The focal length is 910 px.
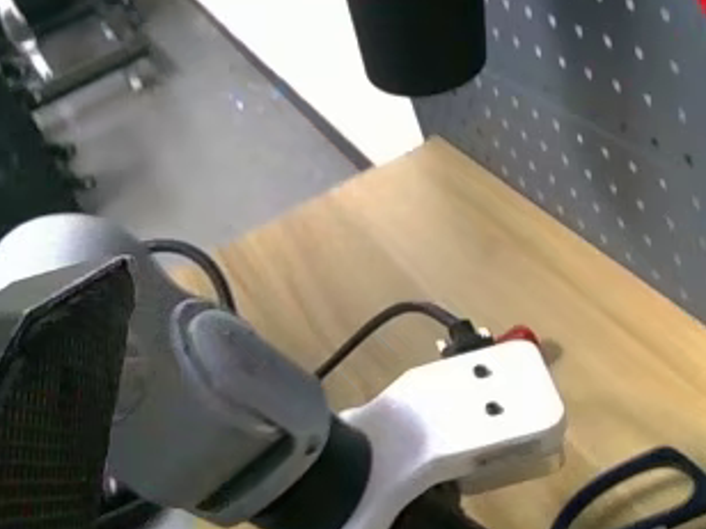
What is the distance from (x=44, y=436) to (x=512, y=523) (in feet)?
1.20

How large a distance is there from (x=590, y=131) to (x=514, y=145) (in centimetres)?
11.8

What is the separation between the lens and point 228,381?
0.28 metres

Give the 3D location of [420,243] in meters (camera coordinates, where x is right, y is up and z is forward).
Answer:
(0.046, 0.015, 0.622)

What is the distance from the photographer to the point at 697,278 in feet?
1.51

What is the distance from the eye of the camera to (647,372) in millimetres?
458

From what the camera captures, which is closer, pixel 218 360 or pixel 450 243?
pixel 218 360

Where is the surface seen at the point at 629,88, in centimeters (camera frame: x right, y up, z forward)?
(13.2, 8.5, 42.9)

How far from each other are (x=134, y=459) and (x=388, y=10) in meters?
0.23

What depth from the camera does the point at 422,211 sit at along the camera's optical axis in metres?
0.65

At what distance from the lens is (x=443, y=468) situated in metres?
0.32

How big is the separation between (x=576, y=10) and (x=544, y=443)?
0.22 metres

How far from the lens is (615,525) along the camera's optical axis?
397 millimetres

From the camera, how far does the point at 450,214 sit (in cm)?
64.2

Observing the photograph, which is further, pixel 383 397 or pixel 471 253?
pixel 471 253

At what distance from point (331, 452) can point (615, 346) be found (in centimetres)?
21.6

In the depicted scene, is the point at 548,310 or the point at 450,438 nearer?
the point at 450,438

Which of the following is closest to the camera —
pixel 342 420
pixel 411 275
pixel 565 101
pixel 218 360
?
pixel 218 360

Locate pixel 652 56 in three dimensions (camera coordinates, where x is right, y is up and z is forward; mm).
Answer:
(133, 93, 397)

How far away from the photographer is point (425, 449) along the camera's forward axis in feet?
1.05

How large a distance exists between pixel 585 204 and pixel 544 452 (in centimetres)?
25.4

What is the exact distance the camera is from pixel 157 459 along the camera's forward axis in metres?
0.28

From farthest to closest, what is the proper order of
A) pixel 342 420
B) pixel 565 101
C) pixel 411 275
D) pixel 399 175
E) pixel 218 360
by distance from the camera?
pixel 399 175, pixel 411 275, pixel 565 101, pixel 342 420, pixel 218 360
